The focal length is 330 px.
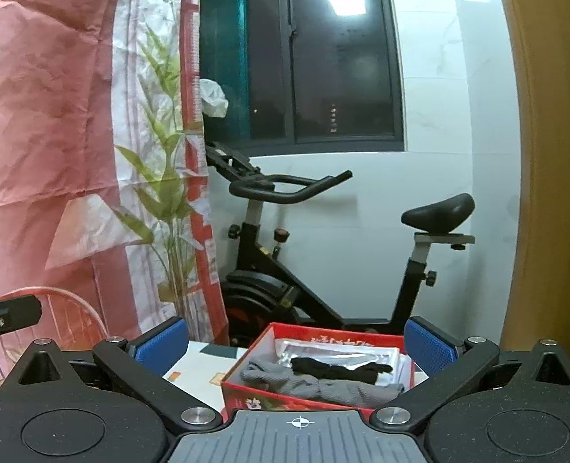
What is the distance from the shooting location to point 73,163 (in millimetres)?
538

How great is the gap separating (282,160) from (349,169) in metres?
0.288

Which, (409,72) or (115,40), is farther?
(409,72)

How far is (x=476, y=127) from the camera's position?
1016 millimetres

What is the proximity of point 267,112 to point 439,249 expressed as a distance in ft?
3.302

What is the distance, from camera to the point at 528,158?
0.576m

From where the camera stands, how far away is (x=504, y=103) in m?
0.707

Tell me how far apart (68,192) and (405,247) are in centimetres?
118.1

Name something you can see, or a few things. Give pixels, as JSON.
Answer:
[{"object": "dark window", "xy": [312, 55]}]

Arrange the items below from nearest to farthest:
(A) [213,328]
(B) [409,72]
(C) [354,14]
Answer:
(A) [213,328] < (B) [409,72] < (C) [354,14]

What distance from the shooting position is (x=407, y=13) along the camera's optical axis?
1063mm

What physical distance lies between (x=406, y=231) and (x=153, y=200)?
37.53 inches

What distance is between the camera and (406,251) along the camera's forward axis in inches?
50.58

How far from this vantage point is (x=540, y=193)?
56.6 cm

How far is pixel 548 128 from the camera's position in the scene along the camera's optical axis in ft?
1.734

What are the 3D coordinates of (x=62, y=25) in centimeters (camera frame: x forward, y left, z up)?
(44.4, 44.0, 40.6)

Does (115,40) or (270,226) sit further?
(270,226)

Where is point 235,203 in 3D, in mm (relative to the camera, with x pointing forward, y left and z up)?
(1461, 220, 124)
